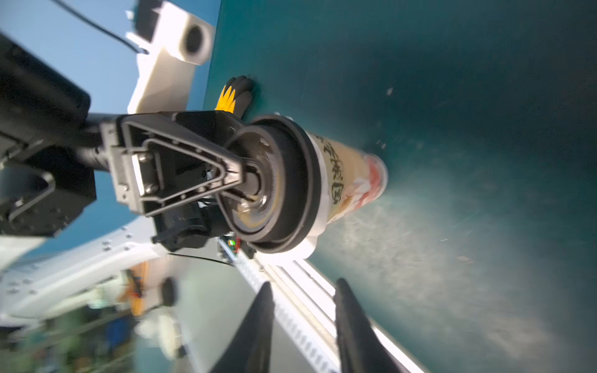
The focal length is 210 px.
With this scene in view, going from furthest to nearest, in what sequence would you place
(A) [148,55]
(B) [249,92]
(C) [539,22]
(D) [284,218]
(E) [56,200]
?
1. (B) [249,92]
2. (E) [56,200]
3. (C) [539,22]
4. (A) [148,55]
5. (D) [284,218]

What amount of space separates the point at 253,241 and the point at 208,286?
1.635 ft

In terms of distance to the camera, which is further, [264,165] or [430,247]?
[430,247]

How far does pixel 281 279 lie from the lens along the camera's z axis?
375mm

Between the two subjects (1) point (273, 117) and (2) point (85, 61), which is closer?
(1) point (273, 117)

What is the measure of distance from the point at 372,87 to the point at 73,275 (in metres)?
0.494

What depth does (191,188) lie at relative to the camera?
0.148 metres

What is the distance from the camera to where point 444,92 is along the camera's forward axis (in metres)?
0.225

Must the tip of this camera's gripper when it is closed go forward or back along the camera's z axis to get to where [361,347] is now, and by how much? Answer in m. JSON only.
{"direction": "back", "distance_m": 0.032}

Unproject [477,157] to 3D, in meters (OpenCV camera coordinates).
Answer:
(0.178, -0.021, 0.206)

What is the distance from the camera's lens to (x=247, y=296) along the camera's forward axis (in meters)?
0.436

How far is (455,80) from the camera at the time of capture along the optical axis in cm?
21.8

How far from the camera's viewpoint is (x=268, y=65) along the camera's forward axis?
1.329 ft

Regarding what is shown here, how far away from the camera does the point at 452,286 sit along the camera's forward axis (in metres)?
0.217

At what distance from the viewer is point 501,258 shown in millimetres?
195

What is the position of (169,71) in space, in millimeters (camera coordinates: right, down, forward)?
(-101, -80, 164)

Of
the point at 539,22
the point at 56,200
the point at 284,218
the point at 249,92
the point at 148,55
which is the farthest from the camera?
the point at 249,92

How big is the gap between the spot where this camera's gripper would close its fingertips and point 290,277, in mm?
285

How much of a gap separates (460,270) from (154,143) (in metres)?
0.294

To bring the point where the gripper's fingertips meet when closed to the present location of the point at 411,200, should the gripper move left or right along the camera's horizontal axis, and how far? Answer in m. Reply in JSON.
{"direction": "right", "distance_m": 0.132}

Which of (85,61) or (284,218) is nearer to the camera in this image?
(284,218)

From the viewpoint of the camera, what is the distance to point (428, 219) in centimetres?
23.2

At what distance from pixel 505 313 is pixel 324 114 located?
0.288m

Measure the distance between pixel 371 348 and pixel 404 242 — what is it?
0.700 feet

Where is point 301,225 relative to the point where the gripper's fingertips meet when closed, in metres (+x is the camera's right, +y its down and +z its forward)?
(0.001, -0.026, 0.029)

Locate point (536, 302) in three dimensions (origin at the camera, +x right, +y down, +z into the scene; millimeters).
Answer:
(206, 98, 180)

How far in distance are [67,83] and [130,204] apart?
115 mm
